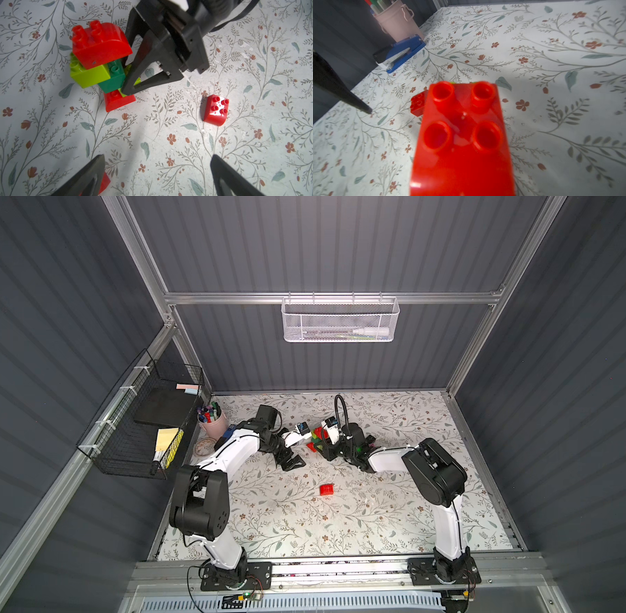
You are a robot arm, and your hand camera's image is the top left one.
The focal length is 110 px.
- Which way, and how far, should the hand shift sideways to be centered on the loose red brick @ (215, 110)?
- 0.104 m to the right
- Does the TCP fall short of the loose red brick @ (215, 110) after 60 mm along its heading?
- Yes
